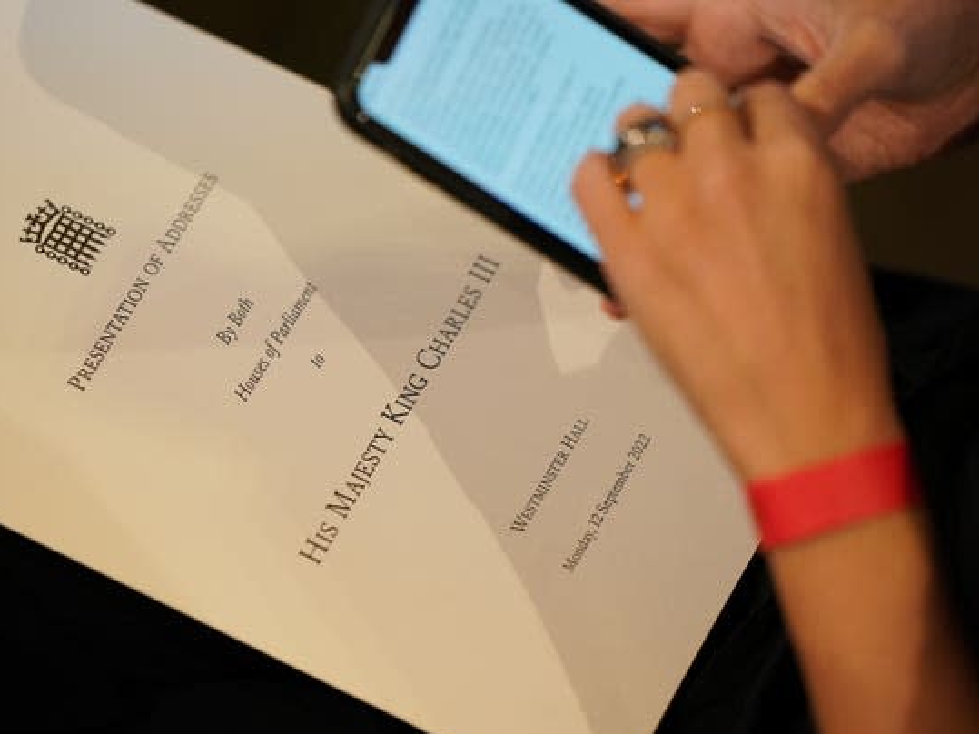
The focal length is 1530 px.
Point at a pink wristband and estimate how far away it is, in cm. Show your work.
Location: (832, 495)
Edges: (756, 518), (912, 469)
Size in pixels = √((912 − 756)² + (518 − 469)²) = 164 px
Real size ≈ 5.5 cm
Depth = focal length × real size / size in pixels = 1530 × 5.5 / 164 = 51.3 cm
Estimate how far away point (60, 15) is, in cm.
70.6
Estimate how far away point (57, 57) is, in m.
0.70
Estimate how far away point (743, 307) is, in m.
0.52
